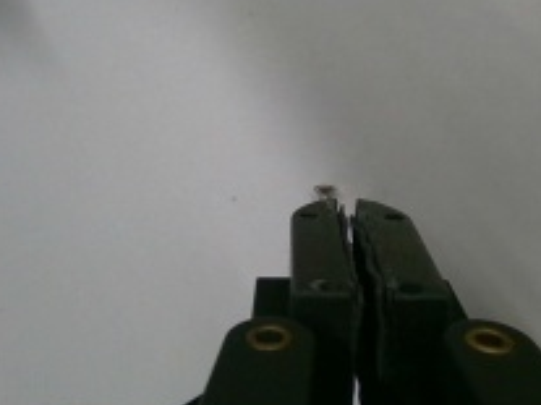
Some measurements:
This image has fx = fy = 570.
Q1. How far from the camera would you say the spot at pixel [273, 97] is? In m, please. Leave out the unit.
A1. 0.196

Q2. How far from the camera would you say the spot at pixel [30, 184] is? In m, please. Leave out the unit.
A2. 0.196

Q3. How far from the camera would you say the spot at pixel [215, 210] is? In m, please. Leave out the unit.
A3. 0.183

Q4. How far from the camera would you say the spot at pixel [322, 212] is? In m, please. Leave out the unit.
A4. 0.101

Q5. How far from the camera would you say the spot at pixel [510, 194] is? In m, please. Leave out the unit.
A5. 0.171

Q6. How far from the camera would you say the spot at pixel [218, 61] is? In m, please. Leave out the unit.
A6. 0.205

